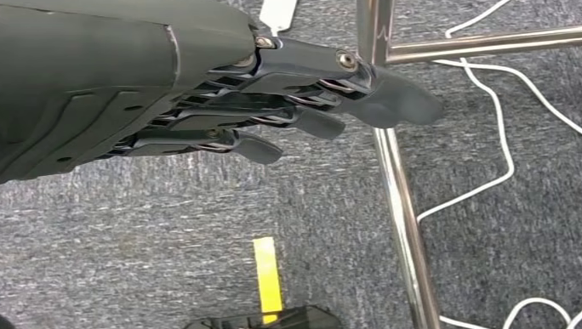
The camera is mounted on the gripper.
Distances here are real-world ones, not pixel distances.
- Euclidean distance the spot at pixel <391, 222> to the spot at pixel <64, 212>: 2 inches
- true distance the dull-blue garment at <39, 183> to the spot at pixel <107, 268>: Dull-blue garment not visible
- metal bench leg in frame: 1
